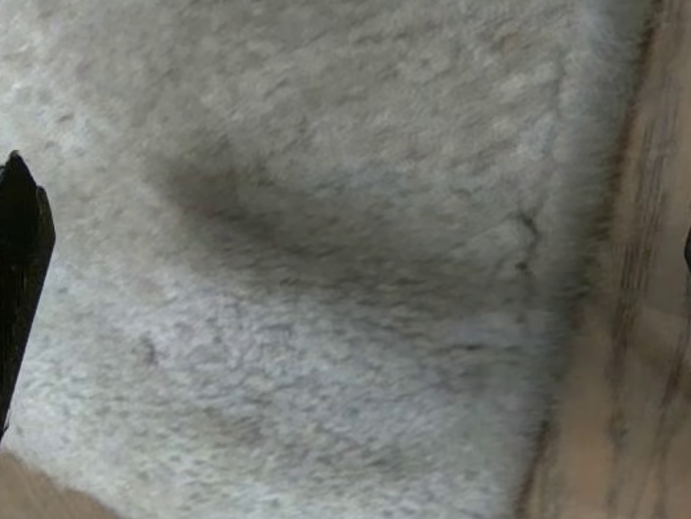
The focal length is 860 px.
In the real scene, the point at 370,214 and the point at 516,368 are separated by 2 inches, point to point.
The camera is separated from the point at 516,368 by 7 inches.
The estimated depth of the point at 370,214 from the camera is 6 inches.
